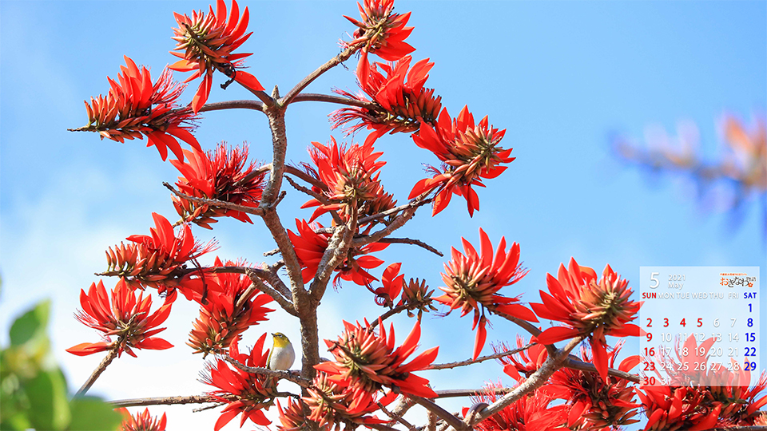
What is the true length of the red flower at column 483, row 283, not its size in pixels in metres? Around 0.21 m, longest side.
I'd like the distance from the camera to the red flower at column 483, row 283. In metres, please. Roughly 1.47 m.
